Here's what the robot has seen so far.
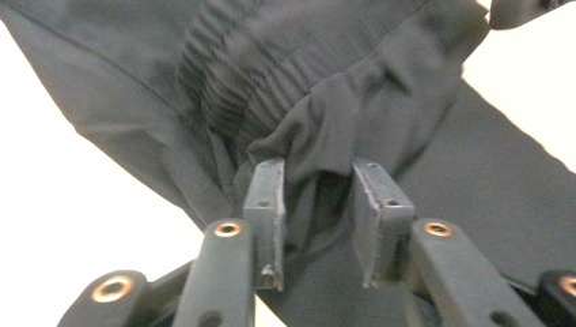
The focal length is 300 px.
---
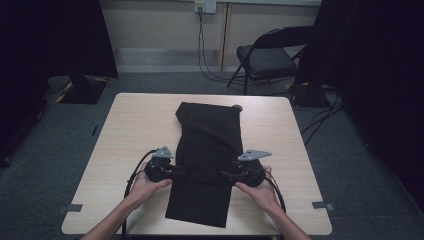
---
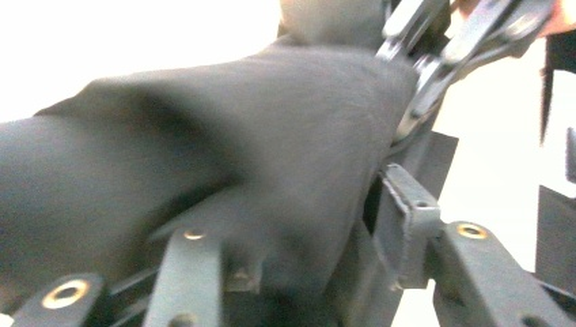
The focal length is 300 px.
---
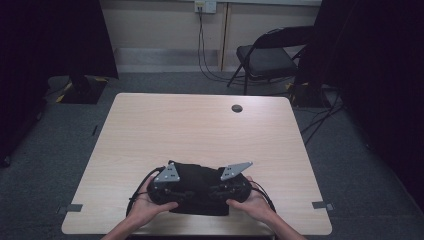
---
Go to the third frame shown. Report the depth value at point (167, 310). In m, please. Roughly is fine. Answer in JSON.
{"estimate_m": 0.05}
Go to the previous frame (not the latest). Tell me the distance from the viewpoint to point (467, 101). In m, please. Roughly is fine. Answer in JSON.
{"estimate_m": 0.25}
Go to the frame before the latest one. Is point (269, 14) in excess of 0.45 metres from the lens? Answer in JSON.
{"estimate": false}
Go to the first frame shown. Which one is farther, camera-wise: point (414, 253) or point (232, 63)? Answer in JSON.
{"estimate": "point (232, 63)"}
